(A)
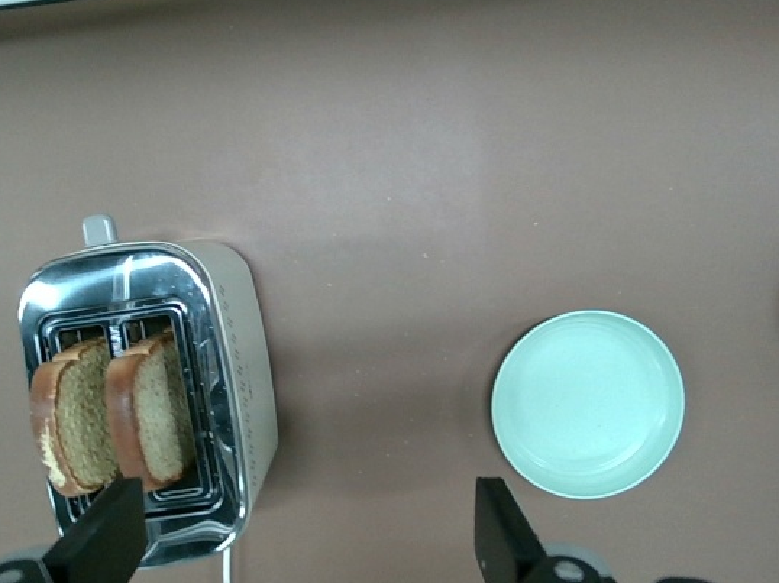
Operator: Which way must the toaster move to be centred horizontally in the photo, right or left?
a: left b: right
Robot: b: right
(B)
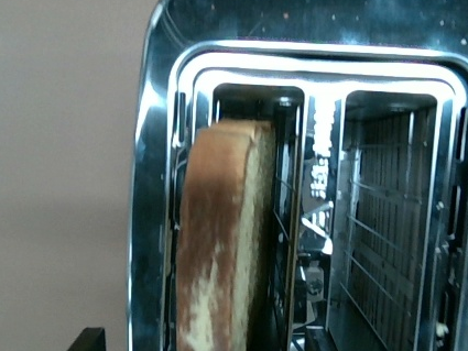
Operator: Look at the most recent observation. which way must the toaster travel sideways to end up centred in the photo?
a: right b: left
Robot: b: left
